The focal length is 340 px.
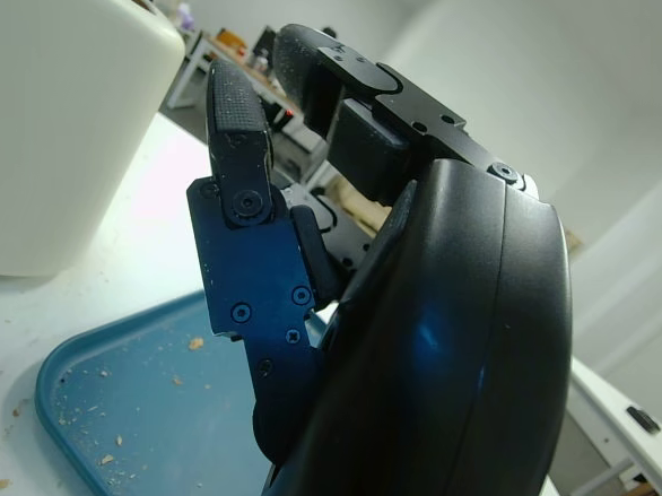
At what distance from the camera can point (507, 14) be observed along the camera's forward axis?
254.9 centimetres

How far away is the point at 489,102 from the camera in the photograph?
2.80m

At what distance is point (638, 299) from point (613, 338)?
0.36 meters

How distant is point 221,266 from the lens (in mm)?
77

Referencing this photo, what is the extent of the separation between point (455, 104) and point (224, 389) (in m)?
3.09

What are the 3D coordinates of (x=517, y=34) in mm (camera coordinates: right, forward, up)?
(1458, 2600, 1664)

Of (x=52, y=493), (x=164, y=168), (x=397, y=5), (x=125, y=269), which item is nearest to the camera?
(x=52, y=493)

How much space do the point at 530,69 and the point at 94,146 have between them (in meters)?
3.36

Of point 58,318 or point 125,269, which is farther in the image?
point 125,269

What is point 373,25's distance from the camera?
2704 millimetres

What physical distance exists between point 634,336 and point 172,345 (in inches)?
140.49

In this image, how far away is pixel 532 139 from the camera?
9.557ft

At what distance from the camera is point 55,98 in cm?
14.1

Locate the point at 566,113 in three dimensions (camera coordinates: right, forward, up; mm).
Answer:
(1985, 2831, 1133)

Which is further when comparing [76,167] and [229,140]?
[76,167]

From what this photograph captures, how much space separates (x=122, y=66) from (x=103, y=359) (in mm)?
149

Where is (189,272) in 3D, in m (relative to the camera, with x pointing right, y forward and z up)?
(-0.121, 0.290, -0.021)

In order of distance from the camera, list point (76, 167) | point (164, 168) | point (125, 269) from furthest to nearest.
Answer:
1. point (164, 168)
2. point (125, 269)
3. point (76, 167)

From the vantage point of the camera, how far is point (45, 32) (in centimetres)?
12.5

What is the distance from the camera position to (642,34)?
2.26 m

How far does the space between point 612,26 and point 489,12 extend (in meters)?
0.86

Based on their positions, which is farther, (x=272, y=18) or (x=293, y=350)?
(x=272, y=18)

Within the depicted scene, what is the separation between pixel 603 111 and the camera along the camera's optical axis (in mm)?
2827
